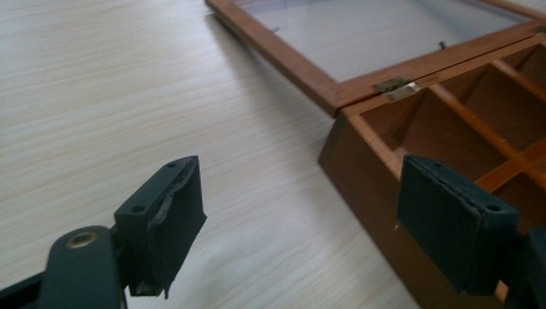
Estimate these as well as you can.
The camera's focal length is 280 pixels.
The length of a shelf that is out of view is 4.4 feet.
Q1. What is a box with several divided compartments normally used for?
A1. Such a box is normally used for storing and organising small items separately.

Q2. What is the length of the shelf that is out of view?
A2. The length of the shelf is 4.4 feet.

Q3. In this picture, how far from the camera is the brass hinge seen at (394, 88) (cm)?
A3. 16.1cm

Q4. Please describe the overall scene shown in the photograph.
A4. A brown wooden box divided into compartments rests on a pale surface with a wood-grain appearance, and its framed lid with a transparent panel lies open. The dark fingers of a gripper are visible at the left and right in the foreground.

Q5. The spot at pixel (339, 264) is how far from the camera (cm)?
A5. 15.1cm

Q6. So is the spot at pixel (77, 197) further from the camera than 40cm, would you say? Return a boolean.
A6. false

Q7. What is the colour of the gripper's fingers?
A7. The gripper's fingers are black.

